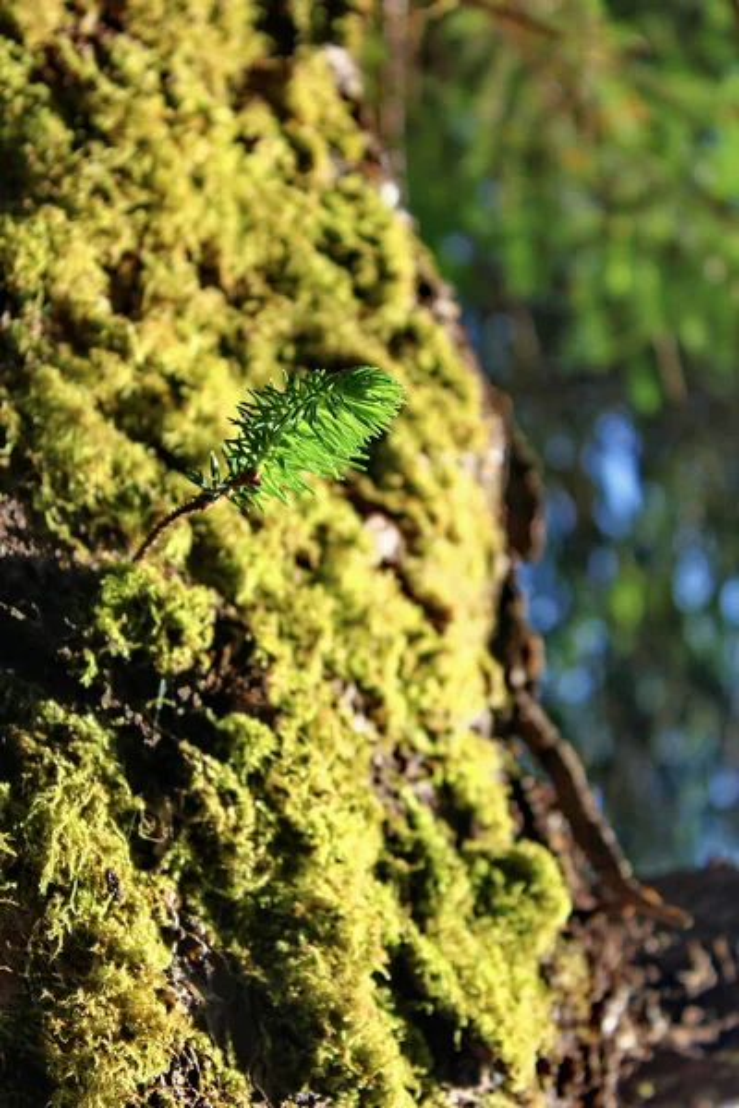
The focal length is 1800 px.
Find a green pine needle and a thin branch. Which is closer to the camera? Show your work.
Green pine needle: pixel (302, 433), depth ≈ 37.2 cm
Thin branch: pixel (588, 813), depth ≈ 48.6 cm
Compare the depths: 37.2 < 48.6
Closer: green pine needle
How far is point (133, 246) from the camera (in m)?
0.44
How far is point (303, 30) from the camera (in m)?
0.52
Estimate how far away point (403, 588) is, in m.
0.46
